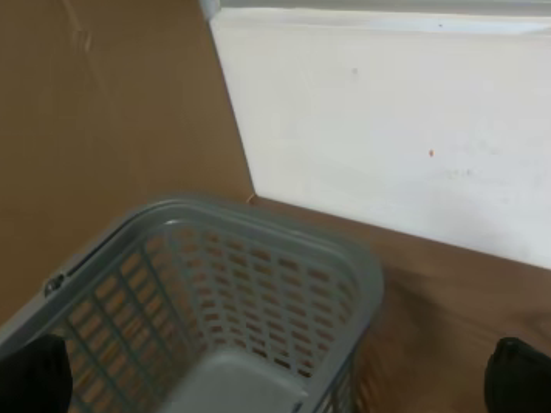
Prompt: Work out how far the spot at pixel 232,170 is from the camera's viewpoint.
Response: 0.920 m

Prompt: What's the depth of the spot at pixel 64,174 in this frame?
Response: 0.623 m

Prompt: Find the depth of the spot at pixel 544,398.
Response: 0.076 m

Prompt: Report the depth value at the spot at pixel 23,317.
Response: 0.457 m

